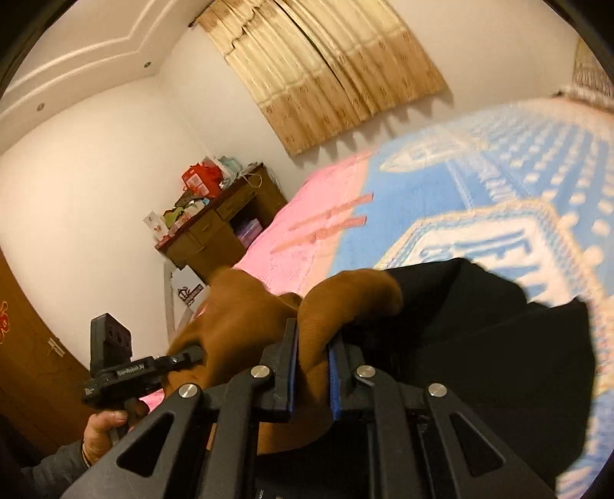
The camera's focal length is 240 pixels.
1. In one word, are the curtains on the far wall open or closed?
Closed
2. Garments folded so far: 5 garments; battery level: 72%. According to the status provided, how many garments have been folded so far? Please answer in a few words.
5 garments
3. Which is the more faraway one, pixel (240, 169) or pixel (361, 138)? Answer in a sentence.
Pixel (240, 169), it's more distant.
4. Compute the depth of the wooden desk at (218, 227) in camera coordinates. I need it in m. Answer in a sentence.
The wooden desk at (218, 227) sits about 1.53 m away.
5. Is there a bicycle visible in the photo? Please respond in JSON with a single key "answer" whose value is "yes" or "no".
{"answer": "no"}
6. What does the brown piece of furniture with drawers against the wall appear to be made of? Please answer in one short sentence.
It appears to be made of wood.
